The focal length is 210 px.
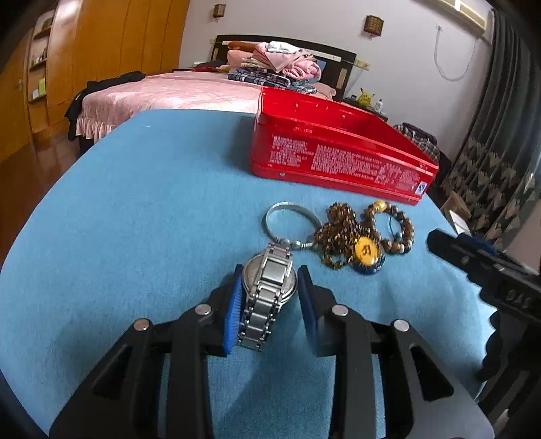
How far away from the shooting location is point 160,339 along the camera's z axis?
0.060 metres

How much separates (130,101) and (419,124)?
2.576 m

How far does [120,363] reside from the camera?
0.044 m

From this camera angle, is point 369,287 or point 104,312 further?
point 369,287

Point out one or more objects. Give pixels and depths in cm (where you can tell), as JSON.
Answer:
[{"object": "silver bangle", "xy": [291, 220]}, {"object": "large-bead bracelet", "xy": [399, 230]}, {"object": "yellow pendant", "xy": [367, 251], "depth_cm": 15.5}, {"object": "silver metal watch", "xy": [267, 290], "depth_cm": 9.9}]

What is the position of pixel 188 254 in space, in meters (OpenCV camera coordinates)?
(-0.057, 0.022, 0.131)

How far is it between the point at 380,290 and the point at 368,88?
2459mm

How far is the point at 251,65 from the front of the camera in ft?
3.799

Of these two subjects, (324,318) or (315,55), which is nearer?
(324,318)

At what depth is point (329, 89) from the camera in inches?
70.49

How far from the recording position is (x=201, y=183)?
7.48 inches

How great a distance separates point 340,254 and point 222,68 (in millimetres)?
2527

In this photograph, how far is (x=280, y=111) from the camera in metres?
0.366

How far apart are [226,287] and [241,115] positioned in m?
0.390

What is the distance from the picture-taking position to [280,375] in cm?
8.7

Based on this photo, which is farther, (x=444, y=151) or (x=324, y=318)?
(x=444, y=151)

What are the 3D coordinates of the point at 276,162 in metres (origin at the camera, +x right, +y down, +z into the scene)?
(0.004, -0.060, 0.204)

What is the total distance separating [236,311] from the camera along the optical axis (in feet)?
0.282
